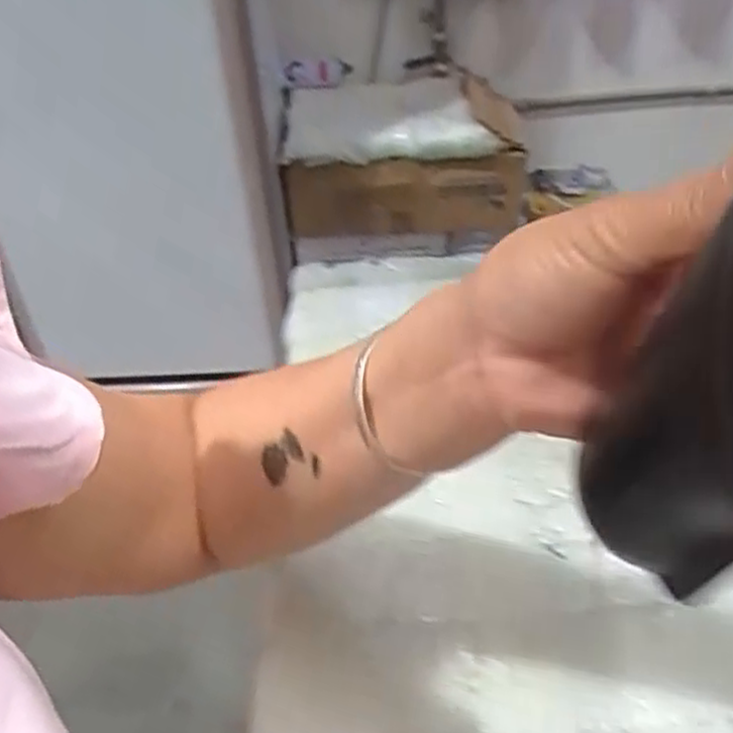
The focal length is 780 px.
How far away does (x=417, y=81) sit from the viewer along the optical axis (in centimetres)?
167.4

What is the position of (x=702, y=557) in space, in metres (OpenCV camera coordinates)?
(0.088, 0.050, 0.205)

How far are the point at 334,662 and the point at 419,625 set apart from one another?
1.82 inches

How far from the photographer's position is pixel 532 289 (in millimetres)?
214

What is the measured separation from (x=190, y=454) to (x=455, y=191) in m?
1.419

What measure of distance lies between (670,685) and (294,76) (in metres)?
1.557

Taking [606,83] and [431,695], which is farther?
[606,83]

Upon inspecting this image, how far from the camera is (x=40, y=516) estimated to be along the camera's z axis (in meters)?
0.339

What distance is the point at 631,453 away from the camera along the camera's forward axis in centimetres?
23.5

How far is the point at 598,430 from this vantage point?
0.755 feet

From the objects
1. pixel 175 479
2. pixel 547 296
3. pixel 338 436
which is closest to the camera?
pixel 547 296

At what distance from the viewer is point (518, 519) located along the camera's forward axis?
446 mm

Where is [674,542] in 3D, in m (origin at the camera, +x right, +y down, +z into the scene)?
(0.082, 0.047, 0.208)

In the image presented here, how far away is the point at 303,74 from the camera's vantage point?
167.6 centimetres

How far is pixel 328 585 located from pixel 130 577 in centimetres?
11.5

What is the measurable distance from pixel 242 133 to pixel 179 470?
3.778 feet

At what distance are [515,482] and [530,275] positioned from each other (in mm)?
269

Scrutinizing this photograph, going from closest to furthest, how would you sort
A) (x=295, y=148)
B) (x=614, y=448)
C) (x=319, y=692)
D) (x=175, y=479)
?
(x=614, y=448) < (x=175, y=479) < (x=319, y=692) < (x=295, y=148)

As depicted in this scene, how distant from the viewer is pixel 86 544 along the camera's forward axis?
1.104 feet

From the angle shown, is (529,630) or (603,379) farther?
(529,630)

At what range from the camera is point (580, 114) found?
199.3 cm

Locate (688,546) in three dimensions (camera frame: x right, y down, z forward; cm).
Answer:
(8.5, 4.8, 20.6)

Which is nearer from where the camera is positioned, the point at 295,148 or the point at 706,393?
the point at 706,393
